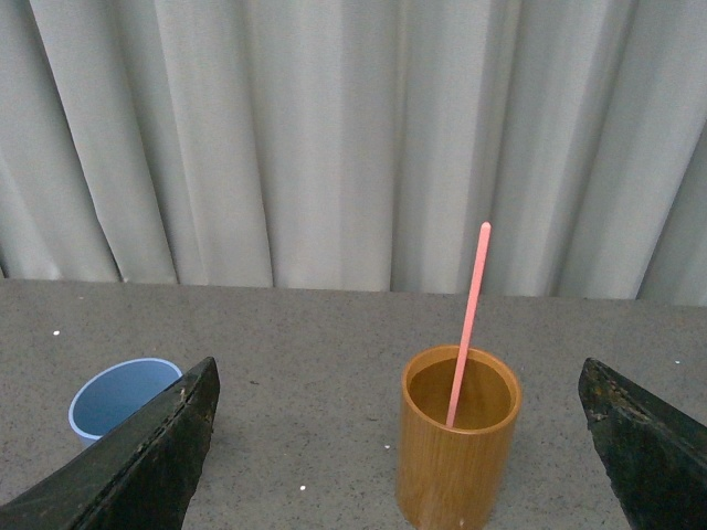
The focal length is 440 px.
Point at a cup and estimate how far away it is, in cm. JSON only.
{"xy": [450, 468], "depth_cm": 28.9}
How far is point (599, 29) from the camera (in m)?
0.455
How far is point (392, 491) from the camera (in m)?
0.372
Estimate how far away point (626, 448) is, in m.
0.084
